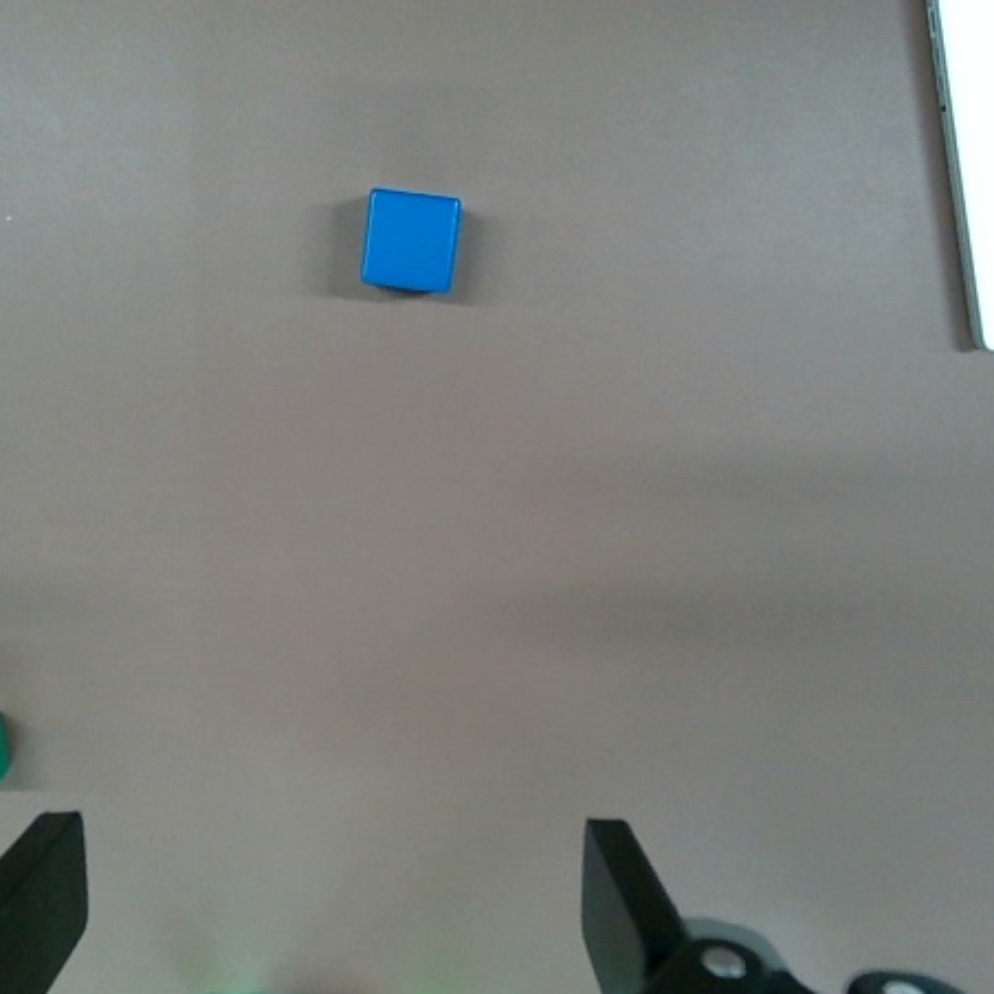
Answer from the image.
Operator: Not the length, the width: how wide is the blue block @ 410,232?
Robot: ~4.9 centimeters.
